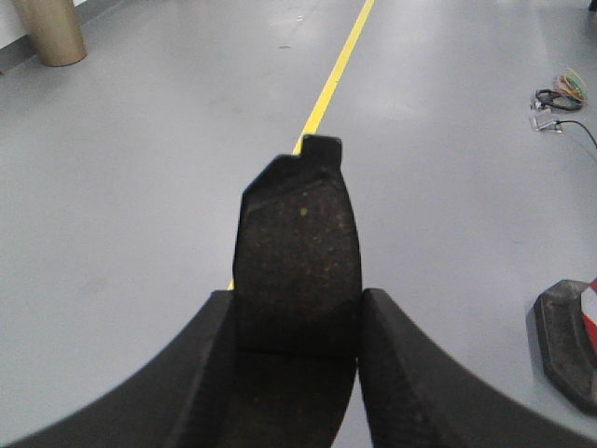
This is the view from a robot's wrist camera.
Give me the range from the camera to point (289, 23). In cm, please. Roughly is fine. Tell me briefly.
I'd estimate 281 cm.
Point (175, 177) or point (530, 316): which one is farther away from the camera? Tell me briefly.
Point (175, 177) is the more distant one.
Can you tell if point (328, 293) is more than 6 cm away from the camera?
yes
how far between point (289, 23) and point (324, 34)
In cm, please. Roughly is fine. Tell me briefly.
My estimate is 27 cm.
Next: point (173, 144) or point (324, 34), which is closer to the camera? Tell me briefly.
That would be point (173, 144).
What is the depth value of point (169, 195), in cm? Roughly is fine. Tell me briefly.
Roughly 167 cm from the viewpoint.
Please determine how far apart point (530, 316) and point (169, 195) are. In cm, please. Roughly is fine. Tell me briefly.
Estimated: 122 cm.
